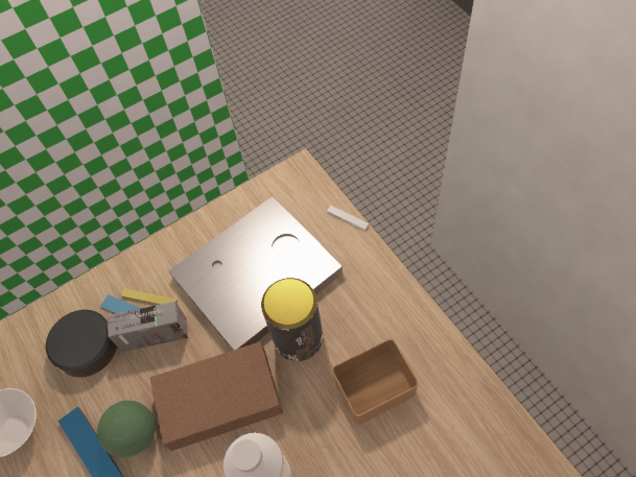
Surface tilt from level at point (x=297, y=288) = 0°
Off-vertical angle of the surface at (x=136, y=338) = 0°
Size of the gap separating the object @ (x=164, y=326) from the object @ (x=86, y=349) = 0.5 cm
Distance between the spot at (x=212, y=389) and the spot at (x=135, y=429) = 9.9 cm
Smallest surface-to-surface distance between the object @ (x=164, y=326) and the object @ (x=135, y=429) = 8.1 cm
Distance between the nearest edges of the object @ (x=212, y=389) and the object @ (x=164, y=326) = 5.3 cm
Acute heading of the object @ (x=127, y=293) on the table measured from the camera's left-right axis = 14°
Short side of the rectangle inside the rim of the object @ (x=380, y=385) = 6.6 cm
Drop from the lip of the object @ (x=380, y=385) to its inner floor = 4.1 cm
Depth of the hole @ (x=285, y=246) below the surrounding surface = 0.6 cm
